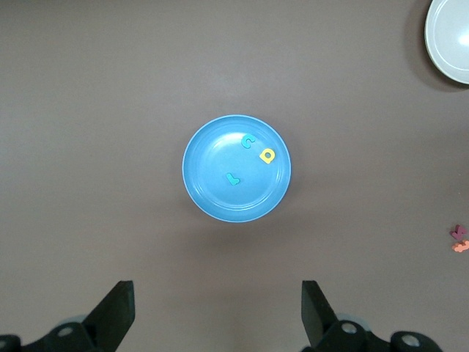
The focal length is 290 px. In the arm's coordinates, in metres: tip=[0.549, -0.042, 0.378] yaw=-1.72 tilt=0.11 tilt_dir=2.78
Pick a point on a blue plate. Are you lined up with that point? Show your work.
Blue plate: pixel (213, 169)
Going straight down, the gripper lands at: (235, 173)
Gap right in the picture ≈ -0.041 m
Gap up in the picture ≈ 0.010 m
Picture right, in the arm's axes = (cos(yaw), sin(yaw)) = (cos(-1.72), sin(-1.72)) = (-0.149, -0.989)
Picture up, in the arm's axes = (-sin(yaw), cos(yaw)) = (0.989, -0.149)
Move = gap right * picture right + gap up * picture up = -0.041 * (-0.149, -0.989) + 0.010 * (0.989, -0.149) = (0.016, 0.039) m
Target = tip + move = (0.549, -0.042) + (0.016, 0.039) = (0.565, -0.003) m
Length of the move = sqrt(0.016^2 + 0.039^2) = 0.042 m
Lined up (within 0.02 m)? 0.042 >= 0.02, so no
